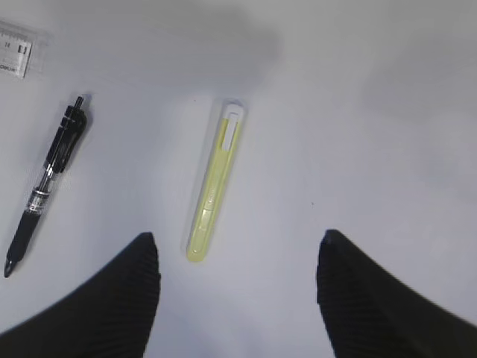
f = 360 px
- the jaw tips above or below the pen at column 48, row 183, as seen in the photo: below
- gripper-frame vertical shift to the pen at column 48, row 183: down by 5.0 centimeters
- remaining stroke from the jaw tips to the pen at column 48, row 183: 14.4 centimeters
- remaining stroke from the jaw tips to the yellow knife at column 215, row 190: 15.0 centimeters
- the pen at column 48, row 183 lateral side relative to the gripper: left
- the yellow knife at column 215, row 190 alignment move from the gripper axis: left by 1.4 centimeters, down by 6.2 centimeters
